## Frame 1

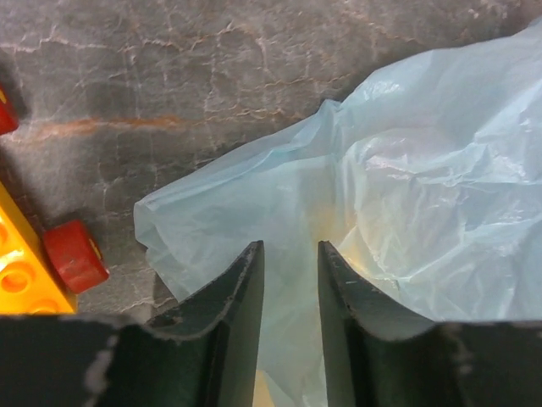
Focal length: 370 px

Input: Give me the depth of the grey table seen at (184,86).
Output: Approx. 161 mm.
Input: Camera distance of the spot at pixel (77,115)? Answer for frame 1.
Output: Approx. 147 mm.
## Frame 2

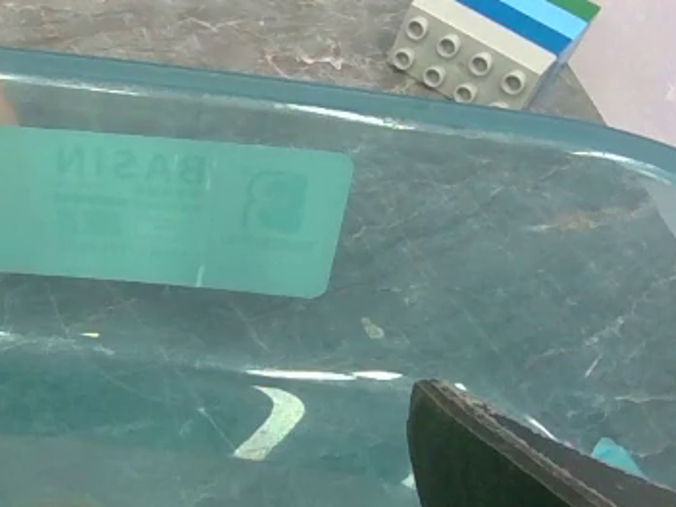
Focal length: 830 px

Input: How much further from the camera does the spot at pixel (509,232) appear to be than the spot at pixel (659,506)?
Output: Approx. 134 mm.
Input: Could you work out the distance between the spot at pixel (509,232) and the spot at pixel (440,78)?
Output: Approx. 171 mm.
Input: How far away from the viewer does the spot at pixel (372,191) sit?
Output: Approx. 224 mm.
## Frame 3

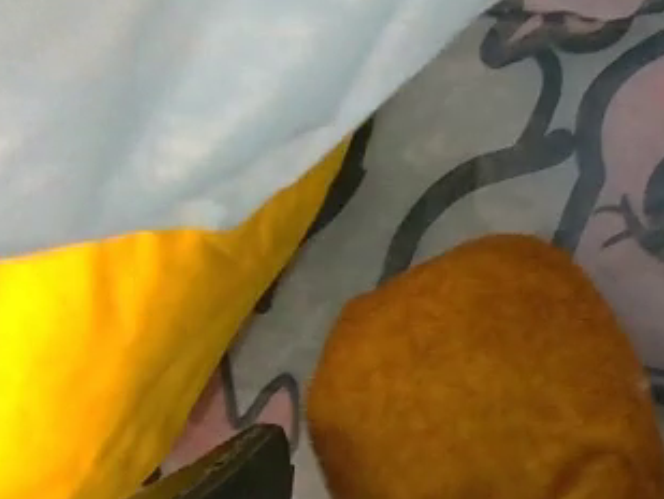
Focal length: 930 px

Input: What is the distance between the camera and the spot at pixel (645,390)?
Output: Approx. 146 mm.
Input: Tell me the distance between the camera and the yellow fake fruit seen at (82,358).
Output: Approx. 160 mm.
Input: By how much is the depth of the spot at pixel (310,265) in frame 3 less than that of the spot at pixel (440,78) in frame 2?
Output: 202 mm.
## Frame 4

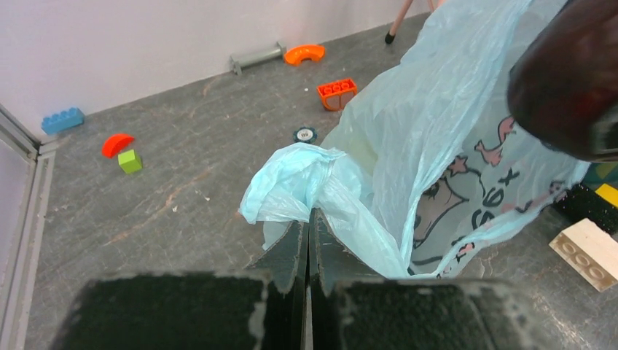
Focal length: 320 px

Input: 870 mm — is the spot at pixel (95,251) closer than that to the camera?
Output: Yes.
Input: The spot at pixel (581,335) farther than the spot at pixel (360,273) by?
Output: Approx. 232 mm.
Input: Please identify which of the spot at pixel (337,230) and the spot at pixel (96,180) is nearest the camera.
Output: The spot at pixel (337,230).
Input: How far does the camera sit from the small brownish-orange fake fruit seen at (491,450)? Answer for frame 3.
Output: Approx. 142 mm.
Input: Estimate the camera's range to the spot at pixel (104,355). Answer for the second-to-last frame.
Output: Approx. 160 mm.
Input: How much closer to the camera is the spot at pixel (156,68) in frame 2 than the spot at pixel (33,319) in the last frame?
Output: 158 mm.
